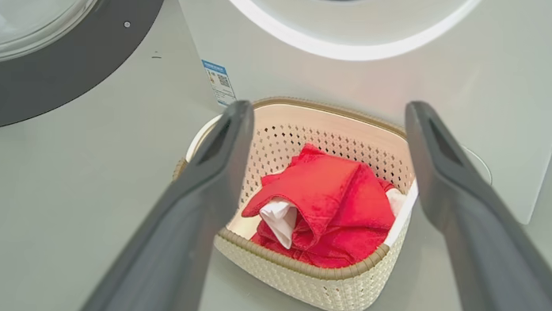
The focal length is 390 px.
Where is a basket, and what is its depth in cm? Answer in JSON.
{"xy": [295, 122], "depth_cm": 58.0}
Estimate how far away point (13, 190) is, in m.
0.721
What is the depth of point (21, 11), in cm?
37.9
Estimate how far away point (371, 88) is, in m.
0.497
